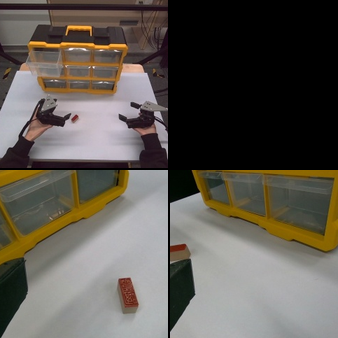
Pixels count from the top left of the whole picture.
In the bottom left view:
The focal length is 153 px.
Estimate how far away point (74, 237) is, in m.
0.27
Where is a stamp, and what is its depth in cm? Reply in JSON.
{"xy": [127, 295], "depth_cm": 17.0}
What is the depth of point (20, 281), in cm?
8.3
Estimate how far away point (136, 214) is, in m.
0.30
